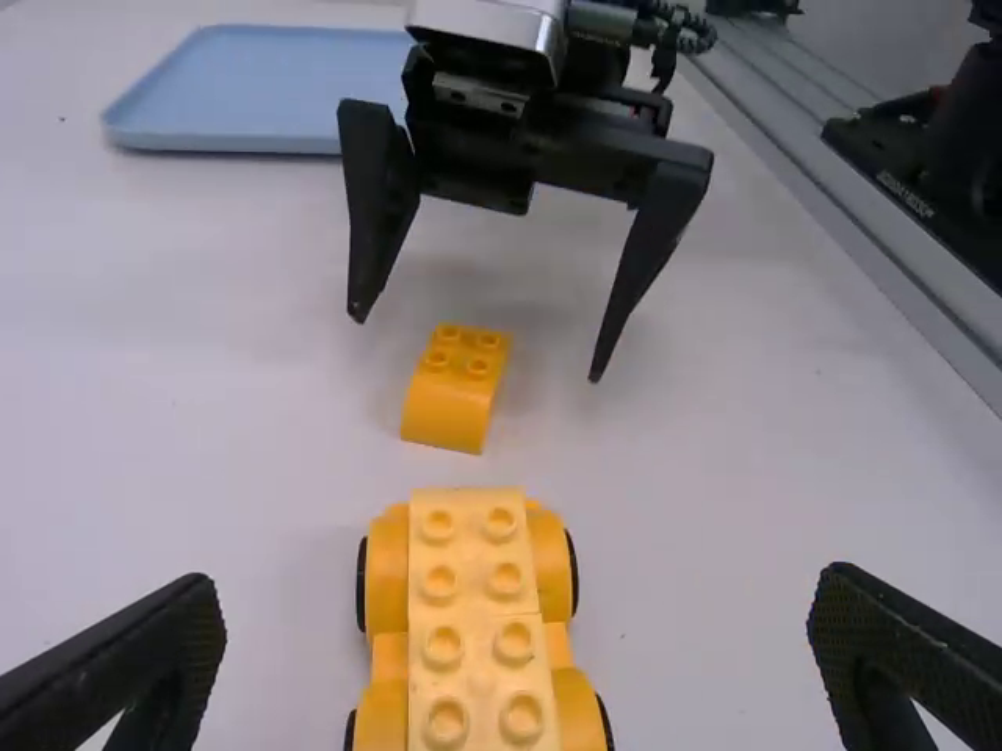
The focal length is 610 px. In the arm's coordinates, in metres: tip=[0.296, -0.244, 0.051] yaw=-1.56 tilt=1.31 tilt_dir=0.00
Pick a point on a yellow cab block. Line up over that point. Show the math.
Yellow cab block: pixel (461, 366)
Spot straight below the gripper: (509, 727)
Offset right in the image ≈ -0.020 m
Offset up in the image ≈ 0.132 m
Image right, in the arm's axes = (cos(yaw), sin(yaw)) = (cos(-1.56), sin(-1.56)) = (0.011, -1.000)
Image up, in the arm's axes = (-sin(yaw), cos(yaw)) = (1.000, 0.011)
Move = offset right × image right + offset up × image up = -0.020 × (0.011, -1.000) + 0.132 × (1.000, 0.011) = (0.132, 0.021) m
New position = tip + move = (0.296, -0.244) + (0.132, 0.021) = (0.428, -0.223) m
Distance to move = √(0.132² + 0.021²) = 0.134 m
Lined up before moving (within 0.02 m)? 0.134 ≥ 0.02, so no
